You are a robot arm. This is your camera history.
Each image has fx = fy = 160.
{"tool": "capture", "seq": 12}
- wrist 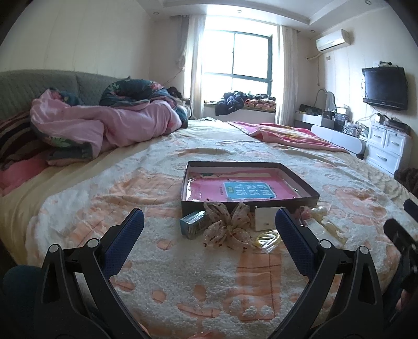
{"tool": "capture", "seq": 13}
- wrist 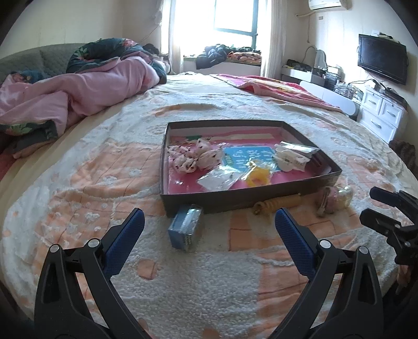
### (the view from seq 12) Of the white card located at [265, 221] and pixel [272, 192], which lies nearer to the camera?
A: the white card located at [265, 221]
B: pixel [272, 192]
A

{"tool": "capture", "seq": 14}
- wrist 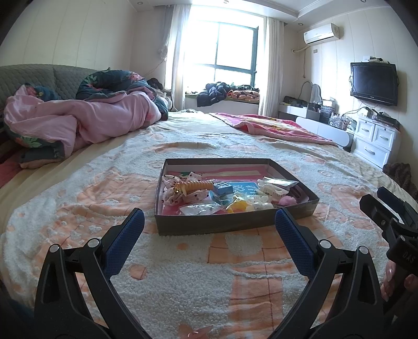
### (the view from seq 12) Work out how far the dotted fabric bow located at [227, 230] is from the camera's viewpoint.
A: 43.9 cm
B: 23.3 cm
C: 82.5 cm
B

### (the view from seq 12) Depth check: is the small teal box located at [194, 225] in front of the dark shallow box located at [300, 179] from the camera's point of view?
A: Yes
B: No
A

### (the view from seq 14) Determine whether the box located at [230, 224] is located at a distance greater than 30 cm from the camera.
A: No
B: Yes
A

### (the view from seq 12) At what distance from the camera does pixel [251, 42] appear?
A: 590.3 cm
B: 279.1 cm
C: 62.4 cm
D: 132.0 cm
B

